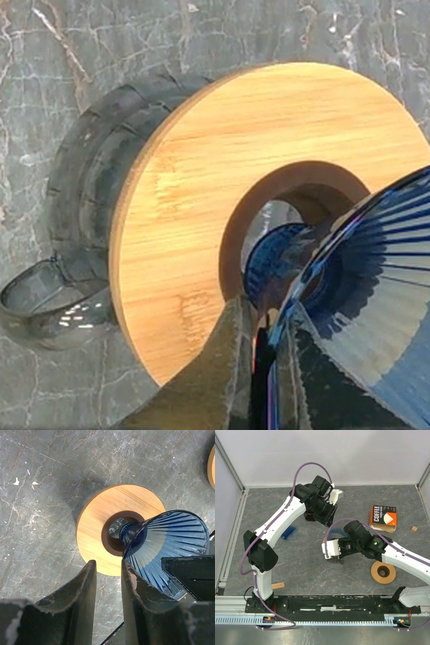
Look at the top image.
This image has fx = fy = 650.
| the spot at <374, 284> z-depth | 175 mm. |
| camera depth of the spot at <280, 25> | 305 mm. |
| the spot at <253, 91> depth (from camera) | 186 mm. |
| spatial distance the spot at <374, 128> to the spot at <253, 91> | 46 mm. |
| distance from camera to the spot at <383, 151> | 210 mm. |
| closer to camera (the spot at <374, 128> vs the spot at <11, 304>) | The spot at <374, 128>. |
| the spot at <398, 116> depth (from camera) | 210 mm. |
